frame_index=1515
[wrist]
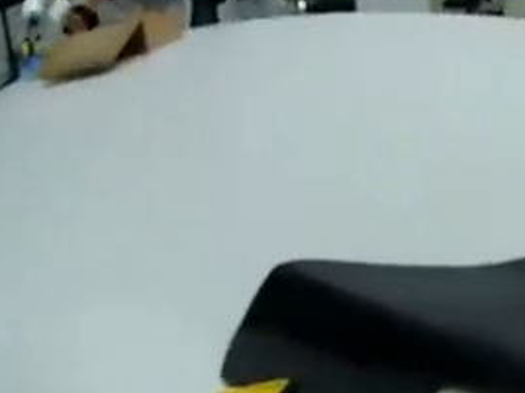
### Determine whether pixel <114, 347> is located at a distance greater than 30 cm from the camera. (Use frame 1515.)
No.

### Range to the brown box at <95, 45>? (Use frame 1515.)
88 cm.

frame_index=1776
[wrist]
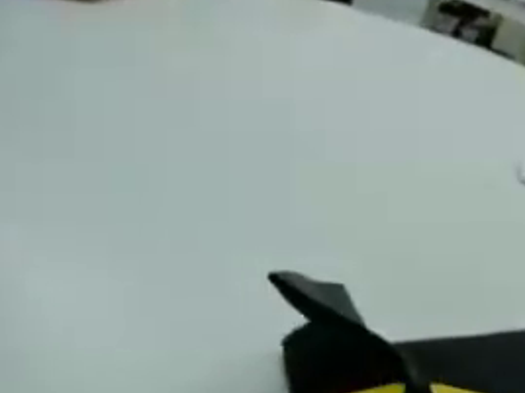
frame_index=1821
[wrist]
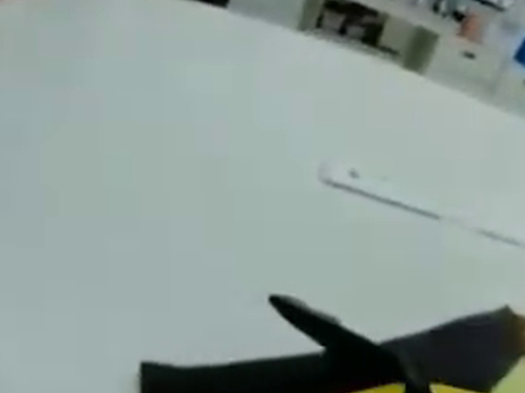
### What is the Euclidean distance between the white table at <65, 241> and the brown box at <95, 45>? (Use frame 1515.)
72 cm.

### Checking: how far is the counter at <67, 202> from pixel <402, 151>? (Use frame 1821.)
42 cm.

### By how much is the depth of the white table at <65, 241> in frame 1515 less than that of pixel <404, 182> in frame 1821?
16 cm.

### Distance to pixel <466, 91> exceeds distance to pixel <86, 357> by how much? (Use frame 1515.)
22 cm.

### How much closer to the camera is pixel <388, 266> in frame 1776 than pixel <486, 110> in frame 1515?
8 cm.

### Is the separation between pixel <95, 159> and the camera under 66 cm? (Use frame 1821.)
Yes.

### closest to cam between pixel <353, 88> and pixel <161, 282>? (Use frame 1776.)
Pixel <161, 282>.

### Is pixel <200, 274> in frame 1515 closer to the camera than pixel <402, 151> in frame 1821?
Yes.

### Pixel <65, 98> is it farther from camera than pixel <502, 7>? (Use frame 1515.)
No.

